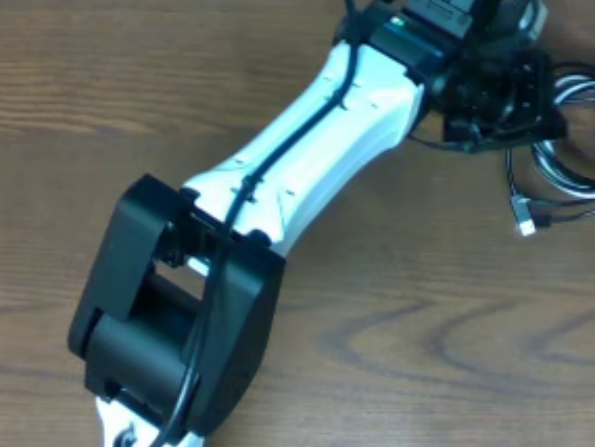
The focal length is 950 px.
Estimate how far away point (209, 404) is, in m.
0.497
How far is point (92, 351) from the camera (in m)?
0.520
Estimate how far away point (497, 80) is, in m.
0.735
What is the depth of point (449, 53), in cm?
62.1
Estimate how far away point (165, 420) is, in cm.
51.8
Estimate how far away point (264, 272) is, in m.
0.476
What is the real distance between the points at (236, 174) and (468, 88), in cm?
25.8
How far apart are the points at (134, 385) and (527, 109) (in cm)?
37.8
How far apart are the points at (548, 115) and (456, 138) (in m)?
0.088
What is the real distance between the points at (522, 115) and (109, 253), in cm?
36.8
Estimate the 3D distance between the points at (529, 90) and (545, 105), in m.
0.020
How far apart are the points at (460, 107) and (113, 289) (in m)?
0.325
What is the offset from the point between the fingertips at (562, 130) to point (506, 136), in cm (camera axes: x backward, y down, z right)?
6.5, 0.9, -5.9
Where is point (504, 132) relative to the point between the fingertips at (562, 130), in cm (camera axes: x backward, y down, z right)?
8.1, 0.7, -6.3
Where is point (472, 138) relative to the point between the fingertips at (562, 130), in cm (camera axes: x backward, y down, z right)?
5.9, 1.0, -8.6
